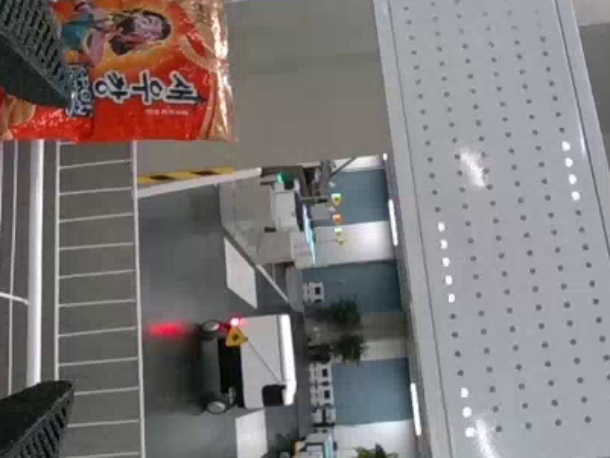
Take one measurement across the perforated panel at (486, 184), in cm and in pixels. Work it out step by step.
Actual size ≈ 19.6 cm
Edges: (395, 197), (607, 168)
Apparent size = √((607 - 395)² + (197 - 168)²) = 214 px
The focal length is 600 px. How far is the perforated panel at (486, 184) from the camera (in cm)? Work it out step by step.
Depth = focal length × actual size / apparent size = 600 × 19.6 / 214 = 55.0 cm
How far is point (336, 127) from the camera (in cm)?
204.7
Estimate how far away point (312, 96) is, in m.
1.851
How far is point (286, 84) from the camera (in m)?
1.778
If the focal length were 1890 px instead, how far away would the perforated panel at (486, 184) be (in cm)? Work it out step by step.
Depth = focal length × actual size / apparent size = 1890 × 19.6 / 214 = 173.1 cm
